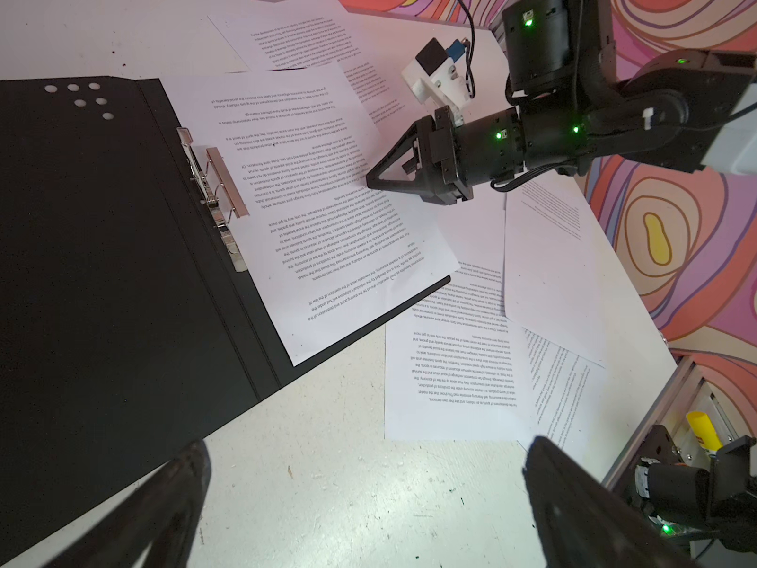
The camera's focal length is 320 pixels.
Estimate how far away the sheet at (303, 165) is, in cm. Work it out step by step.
Real size ≈ 29.8 cm
Edge pixels: (258, 72), (377, 317)
Size in pixels = √((377 - 258)² + (317 - 72)²) = 272 px
Distance = focal length · real size / size in pixels = 320 · 29.8 / 272 = 35.1 cm
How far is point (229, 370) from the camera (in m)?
0.258
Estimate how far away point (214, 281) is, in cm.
27.6
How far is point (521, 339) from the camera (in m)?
0.415
